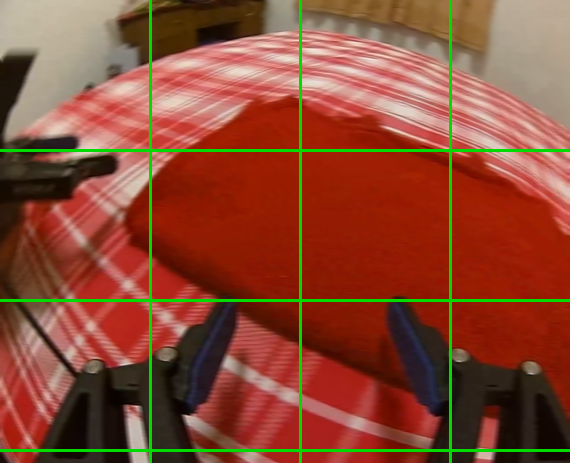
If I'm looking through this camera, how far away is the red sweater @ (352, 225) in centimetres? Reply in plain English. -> Its depth is about 18.4 centimeters.
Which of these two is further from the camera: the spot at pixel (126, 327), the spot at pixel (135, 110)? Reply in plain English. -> My answer is the spot at pixel (135, 110).
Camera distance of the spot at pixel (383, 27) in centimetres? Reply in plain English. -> Roughly 150.9 centimeters.
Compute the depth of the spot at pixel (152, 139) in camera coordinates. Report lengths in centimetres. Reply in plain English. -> Looks like 29.2 centimeters.
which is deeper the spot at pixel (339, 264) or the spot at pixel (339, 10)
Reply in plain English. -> The more distant is the spot at pixel (339, 10).
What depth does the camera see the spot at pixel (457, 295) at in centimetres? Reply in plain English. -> Close to 14.6 centimeters.
